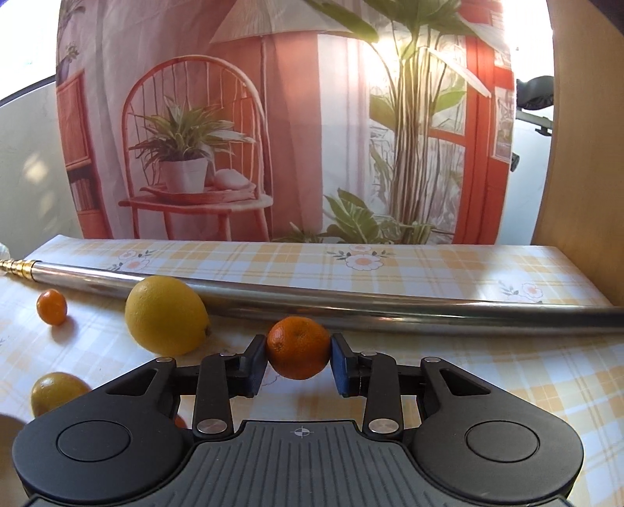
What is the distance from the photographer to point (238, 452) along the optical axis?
0.048 m

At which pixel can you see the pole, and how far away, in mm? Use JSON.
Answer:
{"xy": [390, 306], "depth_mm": 191}

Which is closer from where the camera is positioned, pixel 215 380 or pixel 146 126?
pixel 215 380

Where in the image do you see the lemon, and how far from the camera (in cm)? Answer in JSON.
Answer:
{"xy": [166, 314], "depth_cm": 16.9}

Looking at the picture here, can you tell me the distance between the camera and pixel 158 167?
24.71 inches

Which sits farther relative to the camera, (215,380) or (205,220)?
(205,220)

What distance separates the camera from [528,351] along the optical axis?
0.166 m

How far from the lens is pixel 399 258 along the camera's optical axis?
305 mm

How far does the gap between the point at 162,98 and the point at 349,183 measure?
470 mm

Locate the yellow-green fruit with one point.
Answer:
[55, 390]

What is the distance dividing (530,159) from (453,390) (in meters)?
0.839

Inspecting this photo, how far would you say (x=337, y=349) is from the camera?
11.9 cm

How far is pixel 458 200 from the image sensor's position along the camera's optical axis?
0.495m

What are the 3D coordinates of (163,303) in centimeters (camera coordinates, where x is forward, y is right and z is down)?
(17.0, -8.6, 2.0)

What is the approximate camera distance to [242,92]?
498mm

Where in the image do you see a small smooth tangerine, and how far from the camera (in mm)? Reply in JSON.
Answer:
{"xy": [298, 347], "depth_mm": 125}

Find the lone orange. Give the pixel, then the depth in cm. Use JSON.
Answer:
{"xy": [52, 306], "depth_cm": 20.3}

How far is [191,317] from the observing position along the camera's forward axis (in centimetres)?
17.7

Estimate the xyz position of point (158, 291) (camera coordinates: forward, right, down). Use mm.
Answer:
(174, -91, 12)

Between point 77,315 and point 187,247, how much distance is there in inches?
6.50

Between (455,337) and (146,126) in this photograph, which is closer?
(455,337)

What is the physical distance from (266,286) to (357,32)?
19.51 inches
